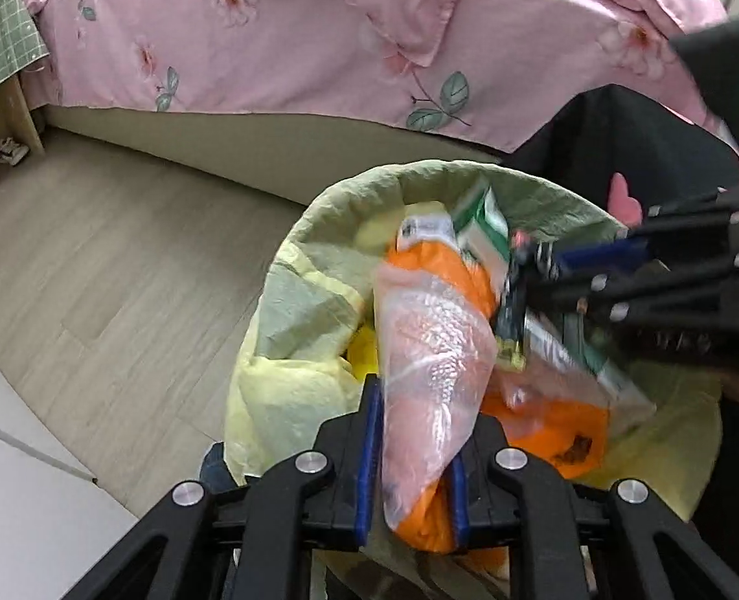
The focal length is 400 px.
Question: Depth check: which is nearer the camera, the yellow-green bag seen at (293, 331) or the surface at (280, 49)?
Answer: The yellow-green bag seen at (293, 331) is the nearer one.

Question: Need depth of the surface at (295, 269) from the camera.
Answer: It's roughly 0.157 m from the lens.

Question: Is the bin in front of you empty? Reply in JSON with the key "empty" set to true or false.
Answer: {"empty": false}

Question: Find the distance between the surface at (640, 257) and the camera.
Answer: Estimated at 0.141 m.

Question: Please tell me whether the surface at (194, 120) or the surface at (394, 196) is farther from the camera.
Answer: Farther: the surface at (194, 120)

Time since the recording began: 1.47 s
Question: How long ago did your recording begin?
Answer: 1.47 s

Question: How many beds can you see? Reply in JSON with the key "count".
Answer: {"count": 1}

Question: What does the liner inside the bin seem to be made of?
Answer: Thin plastic

